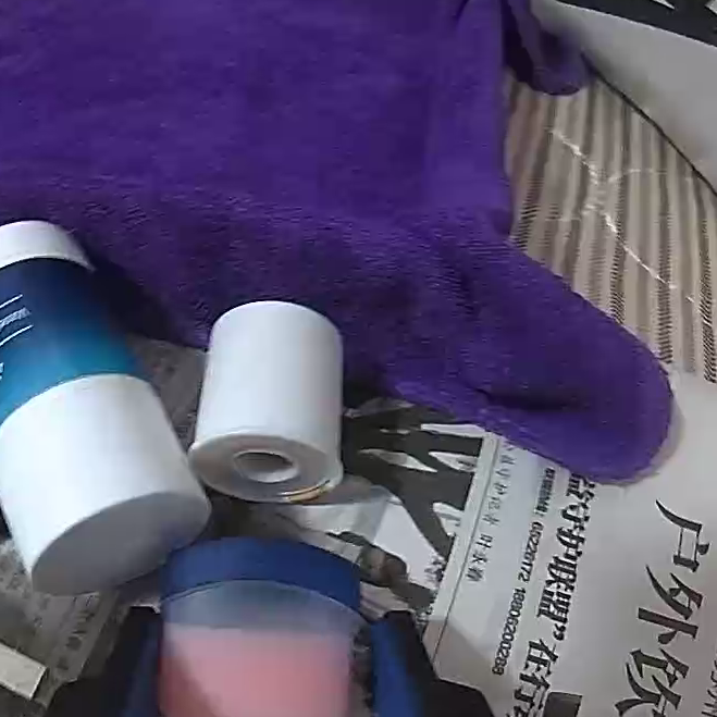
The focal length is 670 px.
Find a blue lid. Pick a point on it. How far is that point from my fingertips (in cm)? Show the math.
Where the fingertips would meet: at (275, 643), depth: about 12.9 cm
Blue lid: at (222, 560), depth: about 11.0 cm
Forward = object depth - fingertip depth = 11.0 - 12.9 = -1.9 cm
Right of the fingertips: about -0.9 cm
Down from the fingertips: about -2.0 cm
Total distance = sqrt(forward^2 + right^2 + down^2) = sqrt((-1.9)^2 + (-0.9)^2 + (-2.0)^2) = 2.9 cm
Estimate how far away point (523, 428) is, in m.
0.140
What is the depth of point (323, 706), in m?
0.101
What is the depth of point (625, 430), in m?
0.129
